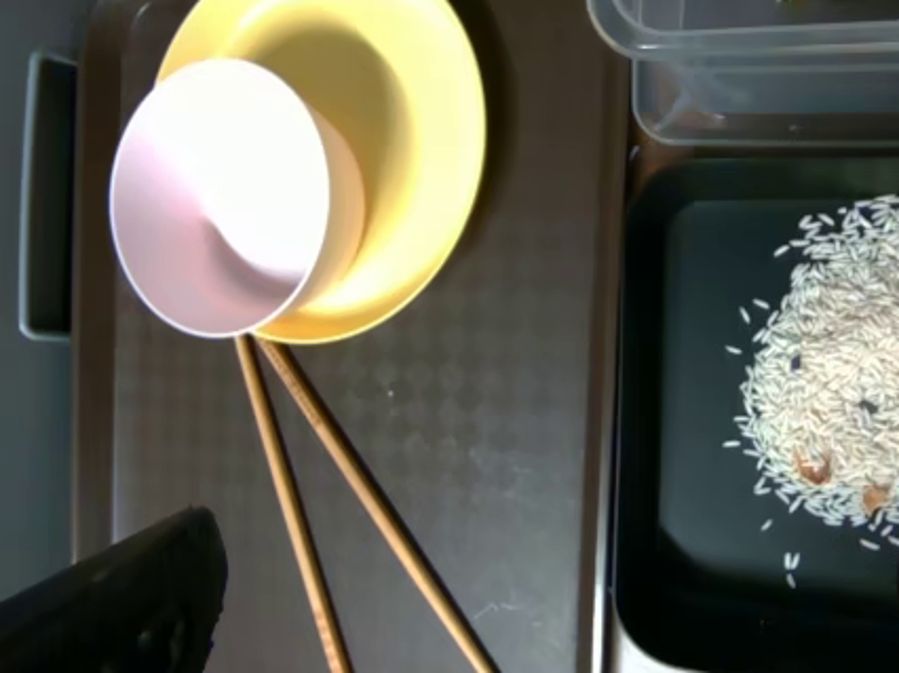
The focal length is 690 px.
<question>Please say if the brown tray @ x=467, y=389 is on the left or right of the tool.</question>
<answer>left</answer>
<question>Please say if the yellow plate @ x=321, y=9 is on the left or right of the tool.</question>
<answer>left</answer>
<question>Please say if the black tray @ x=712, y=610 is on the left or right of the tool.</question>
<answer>right</answer>
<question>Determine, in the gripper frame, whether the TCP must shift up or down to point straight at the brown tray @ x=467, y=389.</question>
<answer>down</answer>
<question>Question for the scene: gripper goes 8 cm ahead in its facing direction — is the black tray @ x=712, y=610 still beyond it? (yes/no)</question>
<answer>yes</answer>
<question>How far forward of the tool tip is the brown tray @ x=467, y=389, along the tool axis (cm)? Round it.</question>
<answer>~20 cm</answer>
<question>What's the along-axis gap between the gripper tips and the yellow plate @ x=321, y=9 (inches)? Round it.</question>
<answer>~11 in</answer>
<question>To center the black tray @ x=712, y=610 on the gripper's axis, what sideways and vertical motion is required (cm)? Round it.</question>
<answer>6 cm to the right / 16 cm down</answer>
